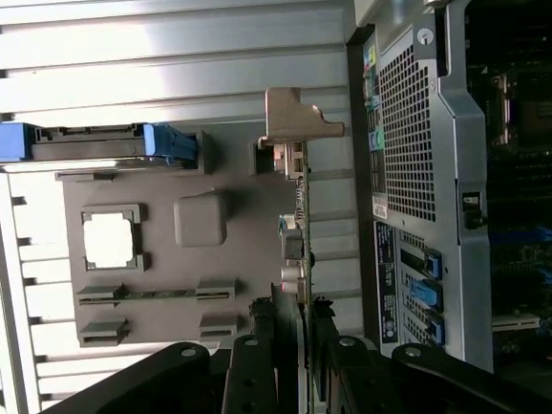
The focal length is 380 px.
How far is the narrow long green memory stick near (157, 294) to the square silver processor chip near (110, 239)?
approximately 6.7 cm
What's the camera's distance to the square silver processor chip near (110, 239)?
approximately 34.1 cm
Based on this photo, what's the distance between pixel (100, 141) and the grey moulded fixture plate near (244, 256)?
approximately 19.2 cm
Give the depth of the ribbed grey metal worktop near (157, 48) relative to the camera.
approximately 34.9 cm
